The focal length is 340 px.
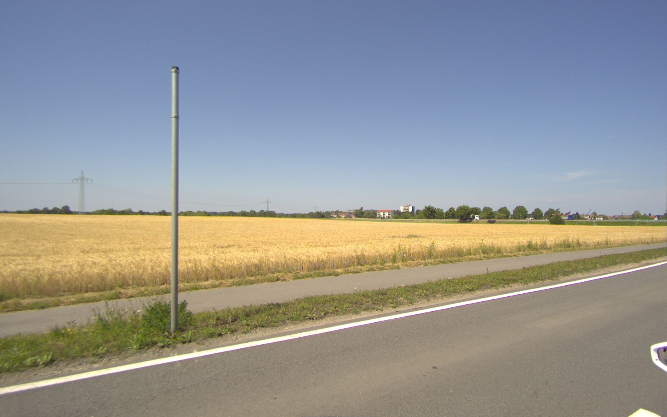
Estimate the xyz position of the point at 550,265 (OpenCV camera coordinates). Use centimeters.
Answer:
(595, 145, 950)

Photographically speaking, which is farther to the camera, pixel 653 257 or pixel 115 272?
pixel 653 257

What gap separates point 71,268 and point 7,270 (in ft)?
4.19

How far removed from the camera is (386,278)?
35.4 ft

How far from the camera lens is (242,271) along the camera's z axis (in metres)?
11.7

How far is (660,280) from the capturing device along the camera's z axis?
7469 mm

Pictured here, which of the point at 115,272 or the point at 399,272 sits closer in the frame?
the point at 115,272

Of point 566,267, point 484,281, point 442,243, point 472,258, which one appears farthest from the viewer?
point 442,243

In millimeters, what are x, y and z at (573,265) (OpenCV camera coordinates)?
(6511, 1427, 9369)

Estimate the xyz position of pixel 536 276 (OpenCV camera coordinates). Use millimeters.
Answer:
(4716, 1479, 8031)

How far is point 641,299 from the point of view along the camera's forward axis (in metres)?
6.00

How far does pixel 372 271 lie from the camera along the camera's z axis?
12.0 metres

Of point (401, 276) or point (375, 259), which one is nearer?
point (401, 276)

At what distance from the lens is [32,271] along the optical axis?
8720 millimetres

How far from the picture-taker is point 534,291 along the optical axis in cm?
648

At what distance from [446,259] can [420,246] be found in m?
1.42

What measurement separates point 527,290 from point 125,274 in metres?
10.5

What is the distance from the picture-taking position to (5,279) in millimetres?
8436

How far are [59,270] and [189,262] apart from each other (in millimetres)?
3249

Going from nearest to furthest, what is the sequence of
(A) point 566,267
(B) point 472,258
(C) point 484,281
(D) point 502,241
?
(C) point 484,281
(A) point 566,267
(B) point 472,258
(D) point 502,241

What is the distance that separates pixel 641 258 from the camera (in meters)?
11.6

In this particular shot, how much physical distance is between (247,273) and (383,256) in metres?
6.28

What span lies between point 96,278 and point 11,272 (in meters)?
1.80
